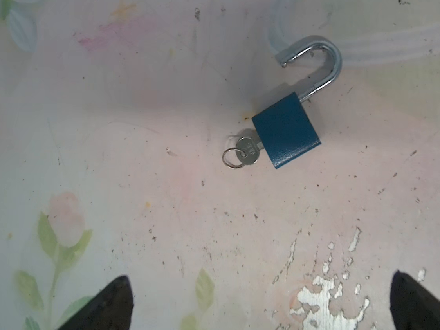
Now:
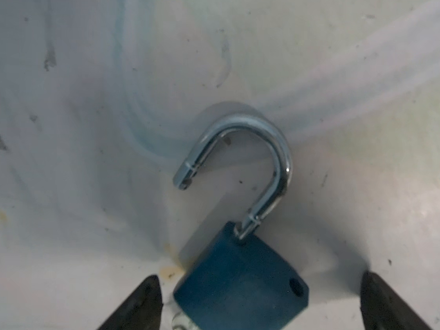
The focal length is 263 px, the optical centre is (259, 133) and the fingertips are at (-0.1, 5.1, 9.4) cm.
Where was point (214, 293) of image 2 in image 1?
[277, 118]
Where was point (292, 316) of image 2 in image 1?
[310, 146]
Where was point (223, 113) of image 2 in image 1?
[317, 39]
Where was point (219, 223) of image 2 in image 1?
[288, 95]
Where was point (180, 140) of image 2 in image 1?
[289, 46]
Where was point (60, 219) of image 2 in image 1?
[202, 65]
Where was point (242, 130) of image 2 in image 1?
[322, 50]
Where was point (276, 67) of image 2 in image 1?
[349, 29]
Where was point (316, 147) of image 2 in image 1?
[351, 72]
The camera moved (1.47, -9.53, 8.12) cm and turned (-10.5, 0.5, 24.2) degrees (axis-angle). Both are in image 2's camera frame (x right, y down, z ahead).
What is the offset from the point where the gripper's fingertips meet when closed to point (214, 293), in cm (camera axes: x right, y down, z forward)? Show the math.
In image 1: (277, 118)
Lens distortion: small
With the camera's turn undone = (277, 118) rotated by (10.5, -0.5, -24.2) degrees = (257, 64)
Shift in y = 64 - 293 = -229 px
Pixels from centre = 64 - 133 = -69 px
Depth = (focal length * move down - pixels from centre * move ahead) / shift = (263 * (-9.53) - (-69) * 8.12) / (-229) = (-2506.39 - (-560.28)) / (-229) = -1946.11 / (-229) = 8.5 cm
Right of the camera: about -1.5 cm
Down from the camera: about 4.8 cm
From the fingertips = (right, down, depth) - fingertips = (-1.5, 4.8, 8.5) - (-0.1, 5.1, 9.4) = (-1.4, -0.3, -0.9) cm
Between the fingers? yes
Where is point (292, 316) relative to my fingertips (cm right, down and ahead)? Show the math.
In image 1: (310, 146)
Lens distortion: small
With the camera's turn undone = (310, 146) rotated by (10.5, -0.5, -24.2) degrees = (299, 77)
Shift in y = 77 - 316 = -239 px
Pixels from centre = 77 - 133 = -56 px
Depth = (focal length * move down - pixels from centre * move ahead) / shift = (263 * (-9.53) - (-56) * 8.12) / (-239) = (-2506.39 - (-454.72)) / (-239) = -2051.67 / (-239) = 8.6 cm
Right of the camera: about 1.1 cm
Down from the camera: about 5.6 cm
From the fingertips = (right, down, depth) - fingertips = (1.1, 5.6, 8.6) - (-0.1, 5.1, 9.4) = (1.2, 0.5, -0.8) cm
Between the fingers? yes
